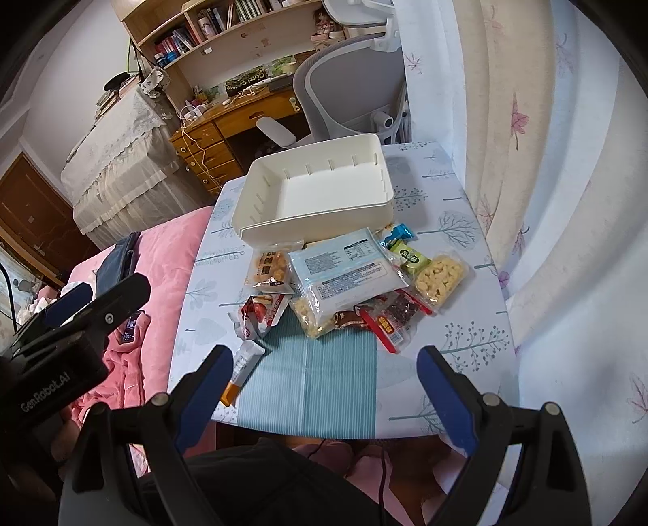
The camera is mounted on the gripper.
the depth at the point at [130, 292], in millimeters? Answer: 100 mm
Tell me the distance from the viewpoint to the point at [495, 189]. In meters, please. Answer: 0.301 m
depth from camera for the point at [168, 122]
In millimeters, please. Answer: 1134 mm
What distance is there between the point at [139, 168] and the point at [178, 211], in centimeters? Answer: 45.4 cm
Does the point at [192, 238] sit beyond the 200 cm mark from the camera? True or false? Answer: false
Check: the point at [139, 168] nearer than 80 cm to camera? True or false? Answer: false
